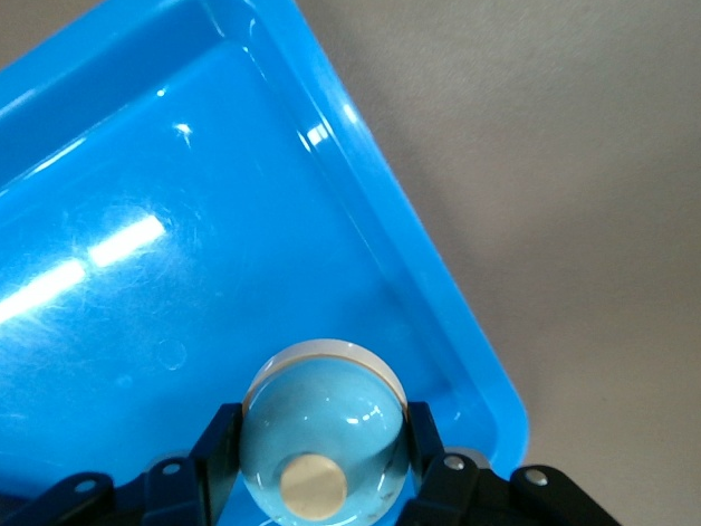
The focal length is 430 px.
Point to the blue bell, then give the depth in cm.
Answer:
(324, 429), 12.8 cm

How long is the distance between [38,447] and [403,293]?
20.7 cm

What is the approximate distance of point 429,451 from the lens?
0.121 metres

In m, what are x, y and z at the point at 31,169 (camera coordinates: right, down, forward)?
(-0.146, -0.043, 0.197)

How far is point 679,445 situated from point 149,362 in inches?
11.26

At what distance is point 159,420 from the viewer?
22.3 cm

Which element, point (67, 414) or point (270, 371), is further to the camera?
point (67, 414)

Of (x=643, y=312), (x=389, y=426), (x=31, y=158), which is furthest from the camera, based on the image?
(x=643, y=312)

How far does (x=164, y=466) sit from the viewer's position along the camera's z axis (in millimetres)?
112

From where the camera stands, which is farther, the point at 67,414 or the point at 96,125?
the point at 67,414

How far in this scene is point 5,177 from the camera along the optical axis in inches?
7.65

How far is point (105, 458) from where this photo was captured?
0.227 meters

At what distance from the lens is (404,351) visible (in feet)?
0.712

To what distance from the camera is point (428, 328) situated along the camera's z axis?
0.677ft

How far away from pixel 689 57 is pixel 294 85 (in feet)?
0.597

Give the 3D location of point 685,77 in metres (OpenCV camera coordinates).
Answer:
(0.156, -0.086, 0.199)

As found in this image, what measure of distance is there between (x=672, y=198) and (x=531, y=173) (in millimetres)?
72

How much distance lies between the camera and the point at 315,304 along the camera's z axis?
0.213m
